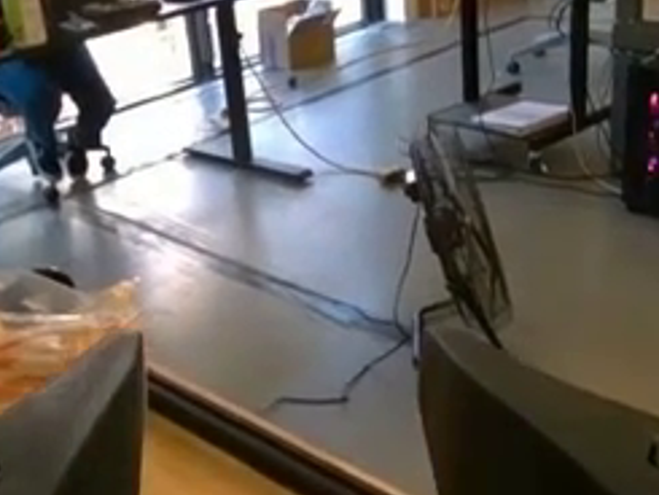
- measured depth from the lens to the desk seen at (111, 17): 2.75 m.
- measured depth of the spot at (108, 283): 2.83 m.
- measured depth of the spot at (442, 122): 3.61 m.
